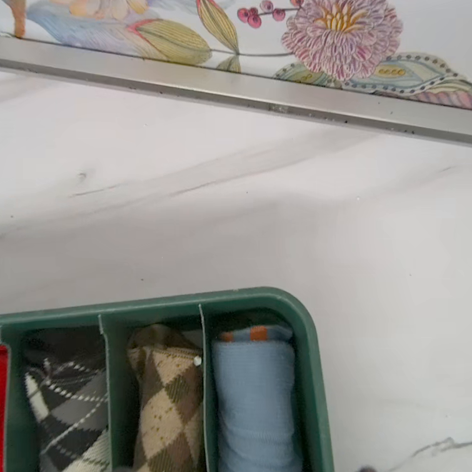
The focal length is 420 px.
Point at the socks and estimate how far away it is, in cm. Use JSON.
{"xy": [256, 417], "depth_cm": 24.0}
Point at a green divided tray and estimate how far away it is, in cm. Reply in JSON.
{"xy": [114, 324], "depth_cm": 25.2}
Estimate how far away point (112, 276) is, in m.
0.329
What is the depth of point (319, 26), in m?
0.330
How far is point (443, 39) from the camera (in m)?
0.322
